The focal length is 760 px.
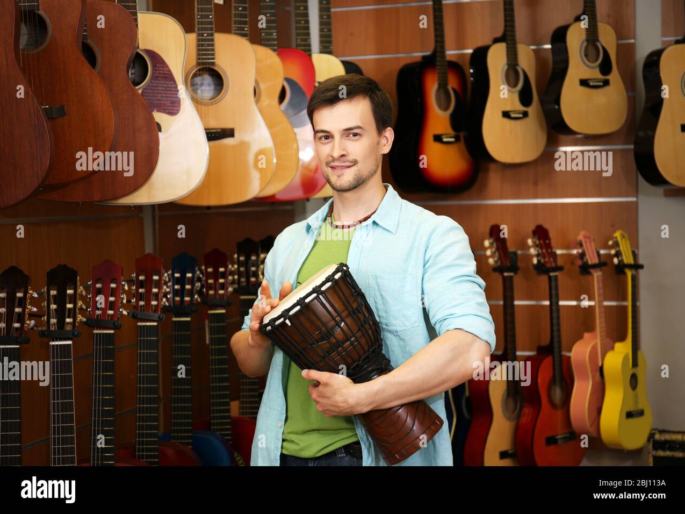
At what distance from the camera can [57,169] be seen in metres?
2.36

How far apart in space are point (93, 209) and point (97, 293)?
64cm

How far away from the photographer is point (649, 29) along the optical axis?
4.10 meters

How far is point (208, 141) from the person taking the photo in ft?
10.2

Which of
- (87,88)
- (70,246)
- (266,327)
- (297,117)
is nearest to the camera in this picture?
(266,327)

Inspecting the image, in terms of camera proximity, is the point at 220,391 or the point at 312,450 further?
the point at 220,391

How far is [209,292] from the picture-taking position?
10.7 ft

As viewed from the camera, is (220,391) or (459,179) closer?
(220,391)

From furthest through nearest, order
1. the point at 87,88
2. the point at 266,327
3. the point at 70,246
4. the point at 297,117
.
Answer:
the point at 297,117 → the point at 70,246 → the point at 87,88 → the point at 266,327

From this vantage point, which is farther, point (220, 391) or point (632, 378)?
point (632, 378)

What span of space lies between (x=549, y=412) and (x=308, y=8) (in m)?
2.43

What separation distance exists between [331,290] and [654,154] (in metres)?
2.70

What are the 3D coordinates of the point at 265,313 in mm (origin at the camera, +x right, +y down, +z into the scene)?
(-179, 130, 1759)

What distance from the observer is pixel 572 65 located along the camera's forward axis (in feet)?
12.7

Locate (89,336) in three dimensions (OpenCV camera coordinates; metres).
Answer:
(-1.03, 0.32, 3.09)

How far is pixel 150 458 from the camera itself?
9.15 feet

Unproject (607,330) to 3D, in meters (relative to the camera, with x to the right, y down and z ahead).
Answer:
(1.46, 0.41, 4.20)

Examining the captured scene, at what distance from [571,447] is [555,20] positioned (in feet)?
7.57

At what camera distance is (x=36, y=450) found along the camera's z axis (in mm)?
2780

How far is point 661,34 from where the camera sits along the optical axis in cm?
410

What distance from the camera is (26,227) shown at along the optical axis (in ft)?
9.15

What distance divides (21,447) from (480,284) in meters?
1.76

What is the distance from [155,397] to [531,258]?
2.38 meters
